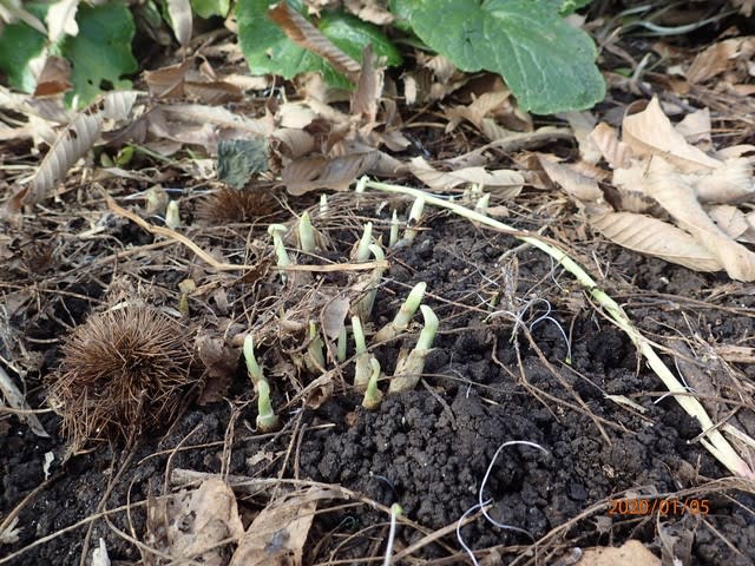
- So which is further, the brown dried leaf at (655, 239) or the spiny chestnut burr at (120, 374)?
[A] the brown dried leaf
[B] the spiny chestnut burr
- A
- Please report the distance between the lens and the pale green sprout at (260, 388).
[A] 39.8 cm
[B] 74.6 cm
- A
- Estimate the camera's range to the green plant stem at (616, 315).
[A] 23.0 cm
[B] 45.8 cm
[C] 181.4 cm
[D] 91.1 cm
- B
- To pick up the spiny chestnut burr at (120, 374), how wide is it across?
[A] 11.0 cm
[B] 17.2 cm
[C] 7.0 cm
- C
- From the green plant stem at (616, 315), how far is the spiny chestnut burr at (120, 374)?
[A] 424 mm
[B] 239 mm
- B
